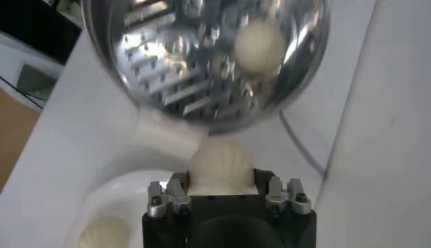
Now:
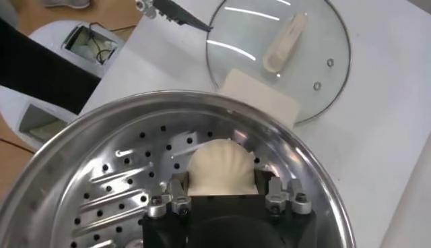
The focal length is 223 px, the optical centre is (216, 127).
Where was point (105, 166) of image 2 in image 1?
out of view
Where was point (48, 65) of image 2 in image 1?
[41, 11]
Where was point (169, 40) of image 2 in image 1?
out of view
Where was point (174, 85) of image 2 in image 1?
out of view
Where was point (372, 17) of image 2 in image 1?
out of view
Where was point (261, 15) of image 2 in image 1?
out of view
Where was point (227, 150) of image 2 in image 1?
moved
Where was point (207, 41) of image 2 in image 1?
out of view
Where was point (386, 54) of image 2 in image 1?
out of view
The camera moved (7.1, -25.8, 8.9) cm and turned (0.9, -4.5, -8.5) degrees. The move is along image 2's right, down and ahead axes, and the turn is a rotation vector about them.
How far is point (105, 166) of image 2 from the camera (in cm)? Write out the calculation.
Same point in image 1: out of view, so can't triangulate
Depth ≈ 24.8 cm
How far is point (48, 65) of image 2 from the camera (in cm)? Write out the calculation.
Same point in image 1: (41, 11)
Lens distortion: small
Corrected for the turn = (41, 11) rotated by (-0.9, 4.5, 8.5) degrees = (86, 0)
Disparity in y = 0 − 65 = -65 px
Pixels from centre = 0 − 127 = -127 px
Depth = (focal length × move down − pixels from centre × move ahead) ÷ disparity = (223 × (-25.8) − (-127) × 8.9) ÷ (-65) = (-5753.4 − (-1130.3)) ÷ (-65) = -4623.1 ÷ (-65) = 71.1 cm
